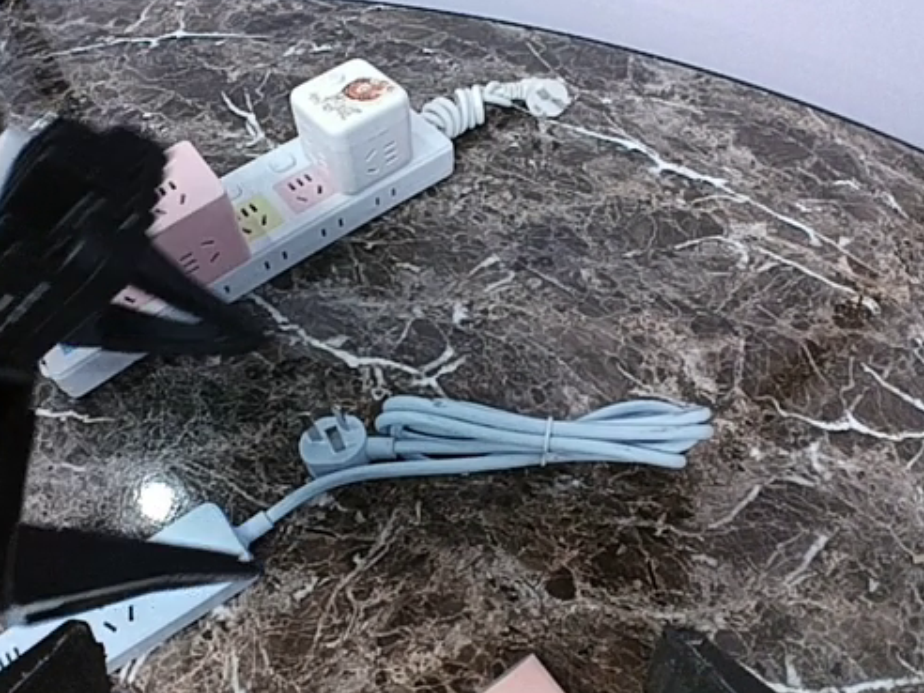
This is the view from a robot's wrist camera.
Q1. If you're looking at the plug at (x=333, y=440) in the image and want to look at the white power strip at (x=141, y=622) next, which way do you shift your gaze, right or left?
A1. left

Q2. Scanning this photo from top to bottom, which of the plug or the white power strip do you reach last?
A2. the white power strip

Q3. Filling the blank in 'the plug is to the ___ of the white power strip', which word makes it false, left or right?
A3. left

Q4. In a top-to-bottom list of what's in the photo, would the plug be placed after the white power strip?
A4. no

